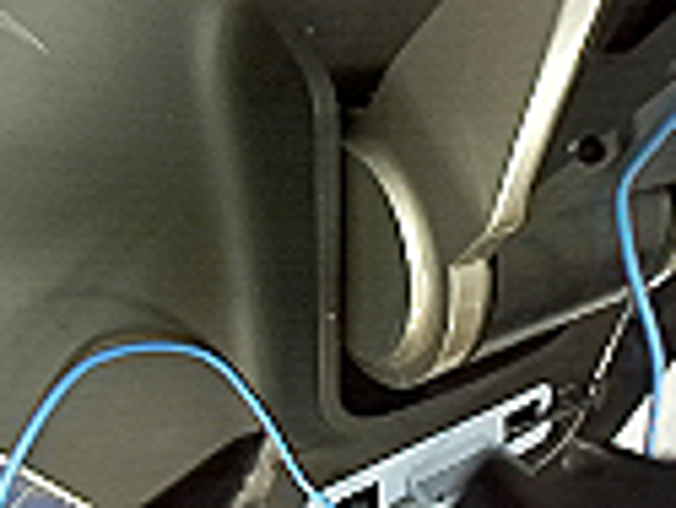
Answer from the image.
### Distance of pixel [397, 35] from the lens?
28.2 centimeters, roughly.

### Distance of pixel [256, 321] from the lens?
23.9 centimeters, roughly.

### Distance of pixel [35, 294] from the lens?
19.0 centimeters, roughly.

